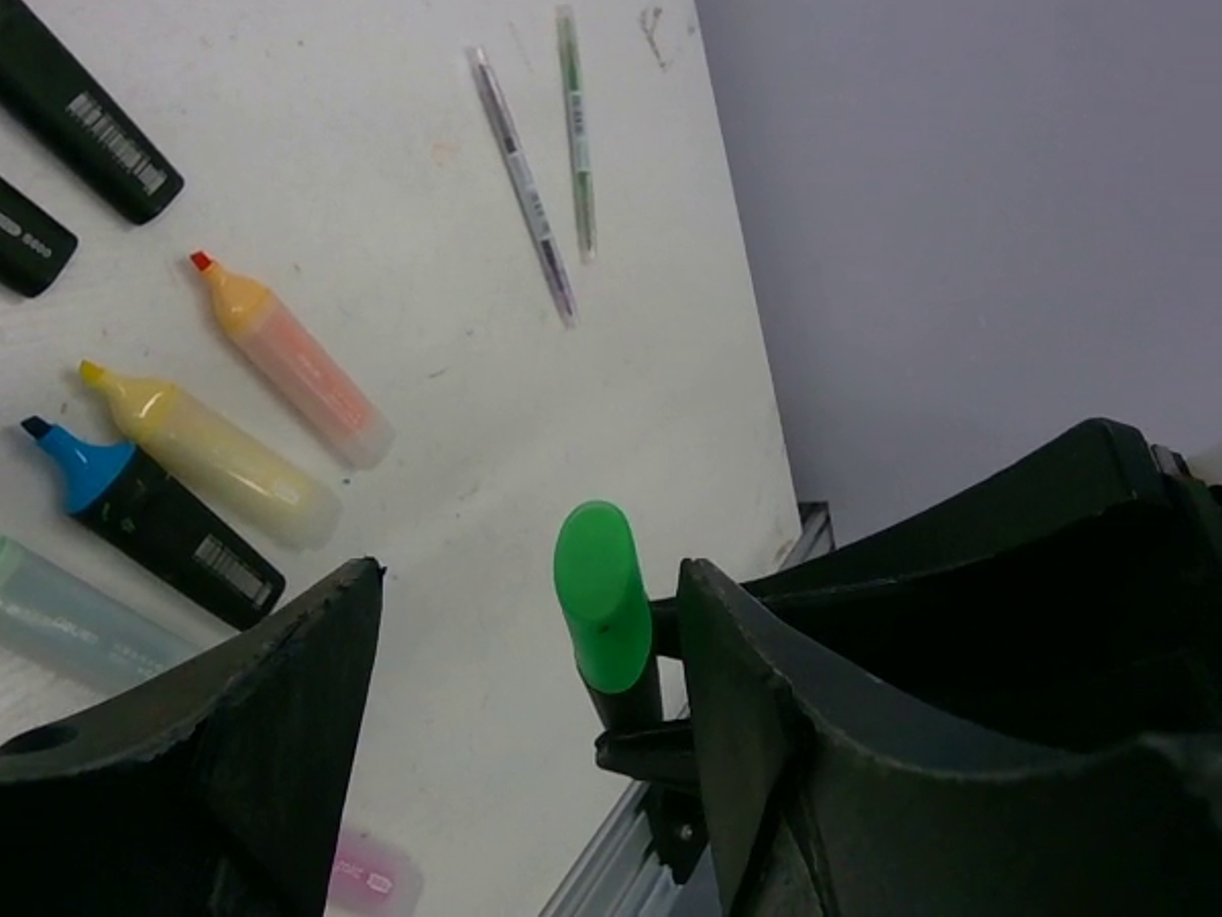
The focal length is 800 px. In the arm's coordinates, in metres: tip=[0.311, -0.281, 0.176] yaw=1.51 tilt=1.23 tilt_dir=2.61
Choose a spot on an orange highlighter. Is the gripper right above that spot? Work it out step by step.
Orange highlighter: at (251, 310)
Where the gripper would land: (539, 565)
Error right in the picture ≈ 0.030 m (measured parallel to the ground, though from here the point appears left of the landing spot)
Error up in the picture ≈ 0.087 m
Picture right, in the arm's axes = (cos(yaw), sin(yaw)) = (cos(1.51), sin(1.51)) = (0.061, 0.998)
Picture up, in the arm's axes = (-sin(yaw), cos(yaw)) = (-0.998, 0.061)
Move = error right × picture right + error up × picture up = 0.030 × (0.061, 0.998) + 0.087 × (-0.998, 0.061) = (-0.085, 0.035) m
Target = tip + move = (0.311, -0.281) + (-0.085, 0.035) = (0.226, -0.246) m
Distance to move = √((-0.085)² + 0.035²) = 0.092 m
Lined up (within 0.02 m)? 0.092 ≥ 0.02, so no
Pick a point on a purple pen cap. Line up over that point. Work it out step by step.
Purple pen cap: at (377, 881)
Where the gripper would land: (539, 565)
Error right in the picture ≈ 0.103 m (measured parallel to the ground, though from here the point appears left of the landing spot)
Error up in the picture ≈ -0.123 m
Picture right, in the arm's axes = (cos(yaw), sin(yaw)) = (cos(1.51), sin(1.51)) = (0.061, 0.998)
Picture up, in the arm's axes = (-sin(yaw), cos(yaw)) = (-0.998, 0.061)
Move = error right × picture right + error up × picture up = 0.103 × (0.061, 0.998) + (-0.123) × (-0.998, 0.061) = (0.129, 0.095) m
Target = tip + move = (0.311, -0.281) + (0.129, 0.095) = (0.440, -0.186) m
Distance to move = √(0.129² + 0.095²) = 0.160 m
Already lined up (within 0.02 m)? 0.160 ≥ 0.02, so no
